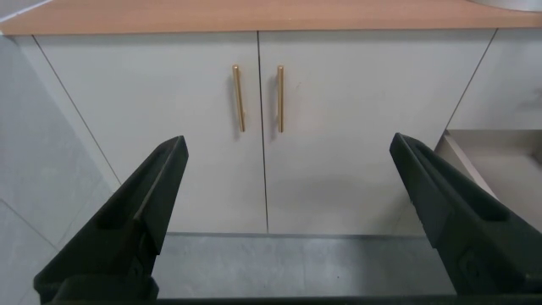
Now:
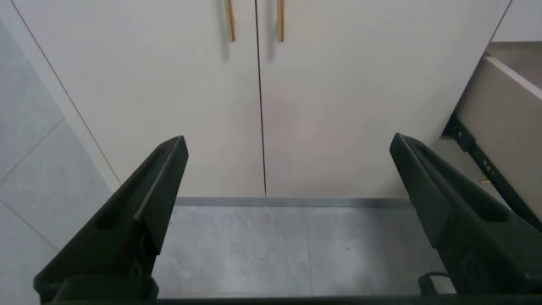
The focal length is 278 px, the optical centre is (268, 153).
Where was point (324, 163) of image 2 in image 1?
[318, 209]
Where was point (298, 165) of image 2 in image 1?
[295, 211]
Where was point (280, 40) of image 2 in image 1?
[280, 130]
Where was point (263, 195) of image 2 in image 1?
[265, 231]
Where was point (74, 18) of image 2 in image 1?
[118, 111]
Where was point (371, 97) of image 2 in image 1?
[355, 164]
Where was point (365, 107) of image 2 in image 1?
[350, 171]
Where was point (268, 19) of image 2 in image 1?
[270, 114]
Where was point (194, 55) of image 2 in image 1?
[211, 136]
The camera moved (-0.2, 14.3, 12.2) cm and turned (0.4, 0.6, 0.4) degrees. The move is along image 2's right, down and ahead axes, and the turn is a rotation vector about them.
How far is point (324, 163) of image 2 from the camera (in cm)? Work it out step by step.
Same point in image 1: (318, 209)
Lens distortion: small
Without the rotation = (318, 209) rotated by (-0.4, -0.6, -0.4) degrees = (315, 211)
Shift in y = 211 − 163 = 48 px
Pixels from centre = 211 − 153 = 58 px
Depth = (focal length × move down − pixels from centre × move ahead) ÷ shift = (278 × 14.3 − 58 × 12.2) ÷ 48 = (3975.4 − 707.6) ÷ 48 = 3267.8 ÷ 48 = 68.1 cm
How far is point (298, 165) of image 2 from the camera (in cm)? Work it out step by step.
Same point in image 1: (295, 211)
Lens distortion: small
Without the rotation = (295, 211) rotated by (-0.4, -0.6, -0.4) degrees = (293, 213)
Shift in y = 213 − 165 = 48 px
Pixels from centre = 213 − 153 = 60 px
Depth = (focal length × move down − pixels from centre × move ahead) ÷ shift = (278 × 14.3 − 60 × 12.2) ÷ 48 = (3975.4 − 732) ÷ 48 = 3243.4 ÷ 48 = 67.6 cm
